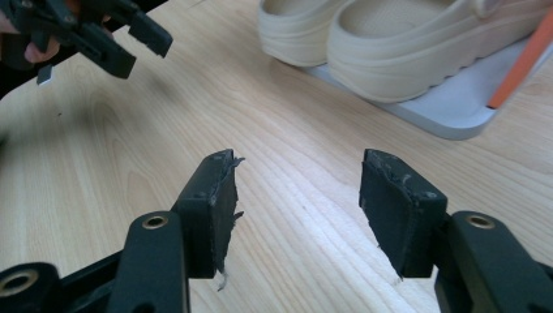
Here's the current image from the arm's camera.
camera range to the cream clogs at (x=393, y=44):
18.3 cm.
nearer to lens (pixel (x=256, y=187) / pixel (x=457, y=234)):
Pixel (x=457, y=234).
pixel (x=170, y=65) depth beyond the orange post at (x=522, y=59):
18.1 cm.
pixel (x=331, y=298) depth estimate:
16.2 cm.
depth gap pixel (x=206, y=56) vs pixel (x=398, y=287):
19.1 cm.
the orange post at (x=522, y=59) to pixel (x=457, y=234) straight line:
17.7 cm.
